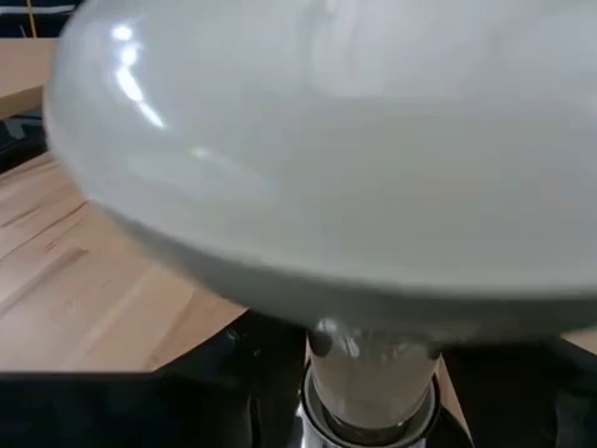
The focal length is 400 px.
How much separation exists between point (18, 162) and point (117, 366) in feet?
1.196

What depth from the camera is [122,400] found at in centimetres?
3.6

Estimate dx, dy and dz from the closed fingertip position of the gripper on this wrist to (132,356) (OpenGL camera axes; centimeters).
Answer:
(-10.9, -5.4, -12.0)

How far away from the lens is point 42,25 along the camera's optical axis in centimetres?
174.7

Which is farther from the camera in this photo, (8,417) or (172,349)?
(172,349)

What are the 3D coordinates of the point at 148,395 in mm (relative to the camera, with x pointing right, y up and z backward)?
(-13, -15, -36)

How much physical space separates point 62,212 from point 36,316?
0.463ft

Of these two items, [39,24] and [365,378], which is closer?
[365,378]

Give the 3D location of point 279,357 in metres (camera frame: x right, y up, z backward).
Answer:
(-0.003, -0.025, -0.074)

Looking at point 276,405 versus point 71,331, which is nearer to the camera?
point 276,405

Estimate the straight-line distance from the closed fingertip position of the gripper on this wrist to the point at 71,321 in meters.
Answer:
0.218

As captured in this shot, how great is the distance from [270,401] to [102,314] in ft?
0.731

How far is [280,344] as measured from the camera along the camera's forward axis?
75 mm

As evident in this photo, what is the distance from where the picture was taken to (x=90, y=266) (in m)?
0.301

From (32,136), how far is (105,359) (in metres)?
0.401

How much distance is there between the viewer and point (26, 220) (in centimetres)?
36.3

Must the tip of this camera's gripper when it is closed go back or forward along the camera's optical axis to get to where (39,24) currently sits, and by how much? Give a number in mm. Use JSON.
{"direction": "forward", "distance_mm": 1640}

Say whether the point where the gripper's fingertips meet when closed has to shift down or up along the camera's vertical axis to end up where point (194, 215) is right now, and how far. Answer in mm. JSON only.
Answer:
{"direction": "up", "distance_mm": 21}

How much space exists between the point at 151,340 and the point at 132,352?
0.45 inches

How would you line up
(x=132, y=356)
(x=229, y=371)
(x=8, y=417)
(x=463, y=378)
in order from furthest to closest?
(x=132, y=356), (x=463, y=378), (x=229, y=371), (x=8, y=417)

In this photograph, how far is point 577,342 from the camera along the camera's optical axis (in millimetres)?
213

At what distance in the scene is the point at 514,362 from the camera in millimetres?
63

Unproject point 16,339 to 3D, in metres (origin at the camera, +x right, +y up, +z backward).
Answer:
(-0.166, -0.068, -0.246)

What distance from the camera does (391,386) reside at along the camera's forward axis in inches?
2.43

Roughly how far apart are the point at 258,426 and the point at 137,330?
0.670ft

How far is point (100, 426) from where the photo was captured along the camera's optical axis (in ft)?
0.123

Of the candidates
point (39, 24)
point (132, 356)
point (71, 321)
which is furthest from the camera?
point (39, 24)
